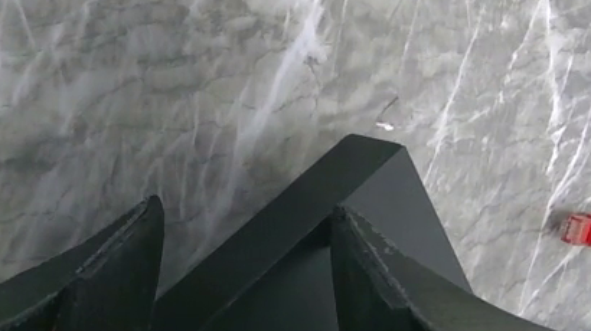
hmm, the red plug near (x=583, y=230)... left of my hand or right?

Aligning the TCP with the red plug near (x=583, y=230) requires a shift to the right.

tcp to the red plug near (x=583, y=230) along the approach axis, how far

The forward distance from the fingertips along the approach axis to the red plug near (x=583, y=230) is 4.4cm.

